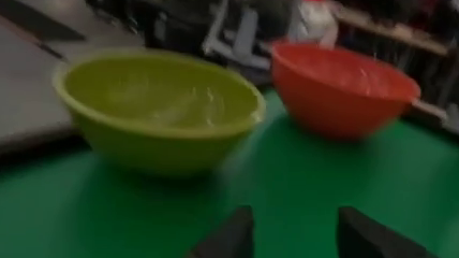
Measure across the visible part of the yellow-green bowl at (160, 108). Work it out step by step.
Actual size ≈ 16.4 cm
Edge pixels: (55, 86), (249, 135)
Apparent size = √((249 − 55)² + (135 − 86)²) = 200 px
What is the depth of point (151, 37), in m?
2.730
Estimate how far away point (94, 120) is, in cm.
25.3
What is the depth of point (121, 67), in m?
0.369
